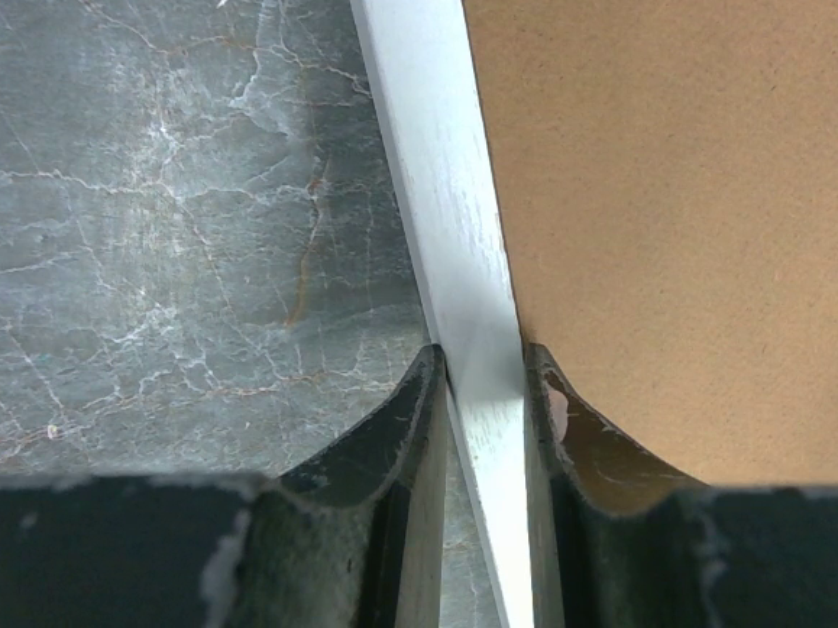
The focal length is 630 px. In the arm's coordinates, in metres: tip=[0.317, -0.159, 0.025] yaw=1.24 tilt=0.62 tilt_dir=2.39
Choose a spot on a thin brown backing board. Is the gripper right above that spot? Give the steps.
Thin brown backing board: pixel (793, 107)
Going straight down, the gripper lands at: (481, 353)
Error right in the picture ≈ 0.078 m
Error up in the picture ≈ 0.056 m
Picture right, in the arm's axes = (cos(yaw), sin(yaw)) = (cos(1.24), sin(1.24)) = (0.325, 0.946)
Picture up, in the arm's axes = (-sin(yaw), cos(yaw)) = (-0.946, 0.325)
Move = error right × picture right + error up × picture up = 0.078 × (0.325, 0.946) + 0.056 × (-0.946, 0.325) = (-0.028, 0.092) m
New position = tip + move = (0.317, -0.159) + (-0.028, 0.092) = (0.289, -0.067) m
Length of the move = √((-0.028)² + 0.092²) = 0.096 m
Lined up (within 0.02 m)? 0.096 ≥ 0.02, so no
